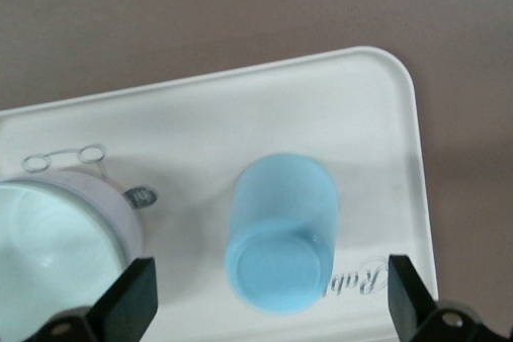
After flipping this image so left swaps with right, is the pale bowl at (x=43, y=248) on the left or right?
right
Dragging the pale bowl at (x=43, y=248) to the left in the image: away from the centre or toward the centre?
away from the centre
